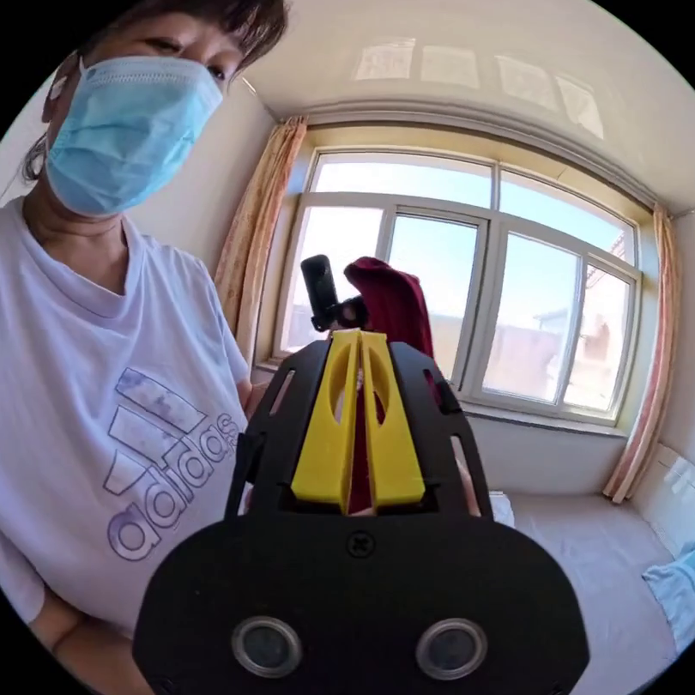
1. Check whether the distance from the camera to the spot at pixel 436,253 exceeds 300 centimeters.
Nope
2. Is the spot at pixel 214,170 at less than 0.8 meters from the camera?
Nope
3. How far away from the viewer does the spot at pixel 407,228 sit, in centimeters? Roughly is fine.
176 centimeters
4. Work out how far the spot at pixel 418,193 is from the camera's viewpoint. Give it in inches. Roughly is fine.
68 inches
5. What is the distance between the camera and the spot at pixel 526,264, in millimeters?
1494 millimeters
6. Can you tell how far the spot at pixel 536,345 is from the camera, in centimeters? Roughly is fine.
151 centimeters
